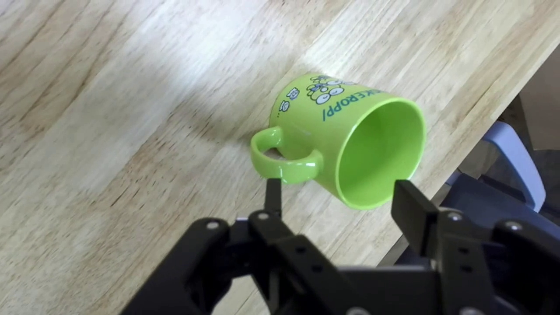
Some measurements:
Measure the width of the mug from the image. Measure in inches. A rough figure will do. Just the number. 3
Tell me the actual length of the mug. Measure in inches. A rough figure will do. Just the number. 5
